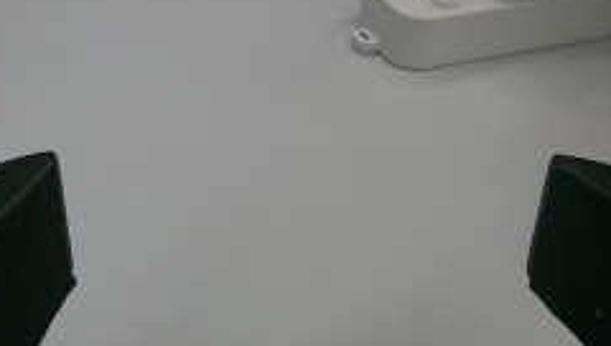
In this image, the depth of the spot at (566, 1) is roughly 33 cm.
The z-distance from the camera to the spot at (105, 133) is 27 cm.
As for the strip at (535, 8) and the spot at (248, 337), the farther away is the strip at (535, 8).
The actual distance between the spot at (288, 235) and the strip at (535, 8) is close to 21 cm.
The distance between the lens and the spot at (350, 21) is 37 cm.
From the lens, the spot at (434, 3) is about 32 cm away.
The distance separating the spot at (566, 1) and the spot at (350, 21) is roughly 13 cm.
